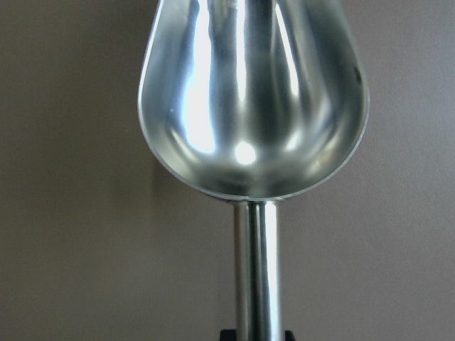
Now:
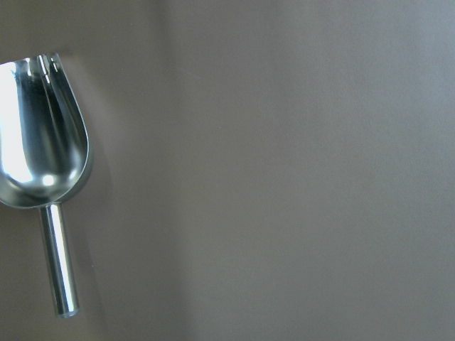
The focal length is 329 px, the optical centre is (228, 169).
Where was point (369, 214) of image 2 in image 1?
out of view
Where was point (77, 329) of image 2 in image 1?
out of view
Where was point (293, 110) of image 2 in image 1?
out of view
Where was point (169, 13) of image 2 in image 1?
out of view
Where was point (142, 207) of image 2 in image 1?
[374, 223]
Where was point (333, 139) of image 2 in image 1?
out of view
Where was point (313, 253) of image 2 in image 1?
out of view
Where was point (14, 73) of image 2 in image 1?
out of view
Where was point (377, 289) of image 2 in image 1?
out of view
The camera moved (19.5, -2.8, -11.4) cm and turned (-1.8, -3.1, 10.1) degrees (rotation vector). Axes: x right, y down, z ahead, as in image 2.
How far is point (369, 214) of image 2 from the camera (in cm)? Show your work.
Match in image 1: out of view, so can't triangulate
Depth ≈ 32.1 cm
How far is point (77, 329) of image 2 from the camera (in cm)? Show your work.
Match in image 1: out of view, so can't triangulate
Depth ≈ 32.9 cm
